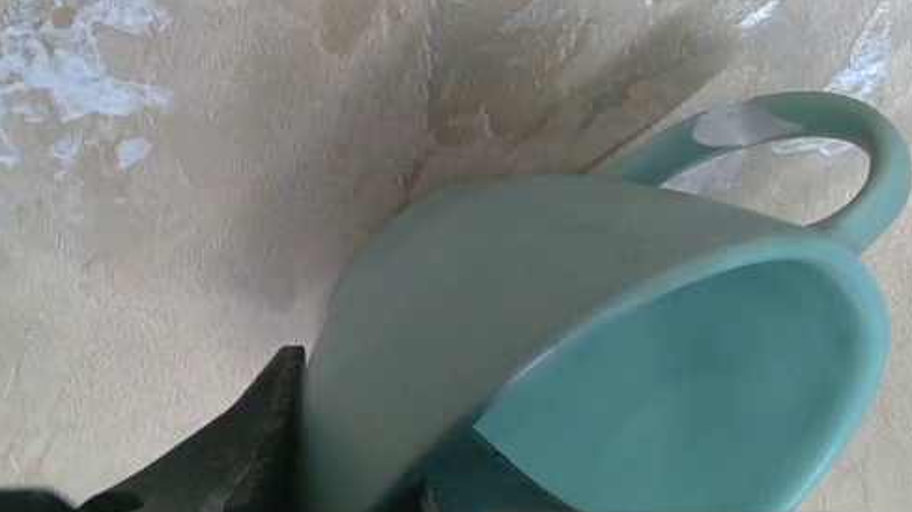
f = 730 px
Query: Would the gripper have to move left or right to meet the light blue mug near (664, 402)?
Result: right
